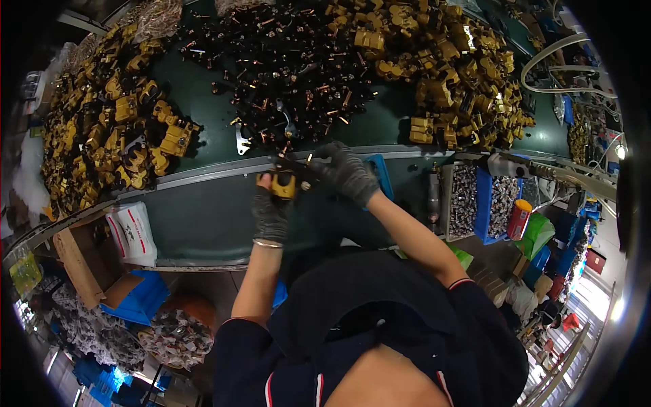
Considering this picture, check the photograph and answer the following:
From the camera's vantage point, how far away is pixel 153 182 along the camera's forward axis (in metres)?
0.474

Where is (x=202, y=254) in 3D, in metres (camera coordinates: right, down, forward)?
(-0.357, 0.149, 0.567)

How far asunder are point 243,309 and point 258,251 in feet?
0.407

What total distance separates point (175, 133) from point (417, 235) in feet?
1.923

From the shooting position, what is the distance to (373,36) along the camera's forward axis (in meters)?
0.354

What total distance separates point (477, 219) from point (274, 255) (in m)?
0.599

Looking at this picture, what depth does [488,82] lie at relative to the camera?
34.1 centimetres

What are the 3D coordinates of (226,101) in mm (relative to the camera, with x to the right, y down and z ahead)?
(-235, -275, 458)

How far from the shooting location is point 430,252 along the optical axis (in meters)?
0.314

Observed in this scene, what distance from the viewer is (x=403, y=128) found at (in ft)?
1.727

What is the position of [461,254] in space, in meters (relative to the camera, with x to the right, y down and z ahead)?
(0.655, 0.219, 0.753)

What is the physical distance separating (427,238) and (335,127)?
0.345 meters

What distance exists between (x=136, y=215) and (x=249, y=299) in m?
0.511

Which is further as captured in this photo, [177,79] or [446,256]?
[177,79]

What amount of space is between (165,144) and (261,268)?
0.384m

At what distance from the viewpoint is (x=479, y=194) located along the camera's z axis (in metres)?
0.475

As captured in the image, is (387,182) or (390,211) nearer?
(390,211)

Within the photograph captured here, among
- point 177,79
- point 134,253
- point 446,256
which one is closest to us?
point 446,256

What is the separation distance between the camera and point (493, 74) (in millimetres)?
308

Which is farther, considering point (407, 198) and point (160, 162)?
point (407, 198)

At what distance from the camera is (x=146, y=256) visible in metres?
0.526

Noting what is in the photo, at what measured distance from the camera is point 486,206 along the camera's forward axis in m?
0.444

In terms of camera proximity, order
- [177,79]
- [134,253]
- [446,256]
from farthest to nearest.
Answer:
[134,253], [177,79], [446,256]
